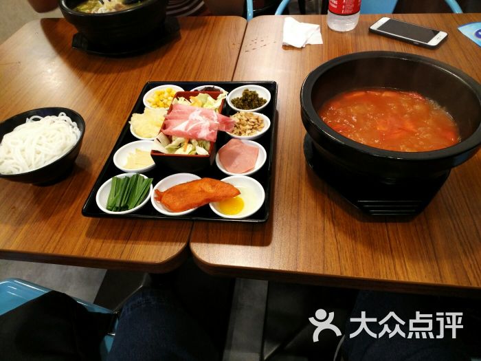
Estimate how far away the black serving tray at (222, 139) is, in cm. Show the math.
Opposite edges: (85, 201), (271, 201)
True size ≈ 30.0 cm
Size in the image = 271 - 85 = 186 px
Focal length ≈ 380 px
Distance = focal length × true size / size in the image = 380 × 30.0 / 186 = 61.3 cm
